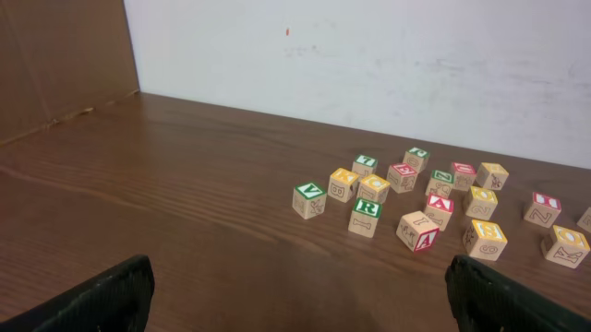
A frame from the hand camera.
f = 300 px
Question: Of the two ends of the x-interval covering the pale block at (308, 203) and the cube at (565, 245), which, right or left, is set by the cube at (565, 245)?
Answer: right

Question: Which way, right or left, is the wrong direction to pan the camera to centre the cube at (565, 245)?
Answer: left

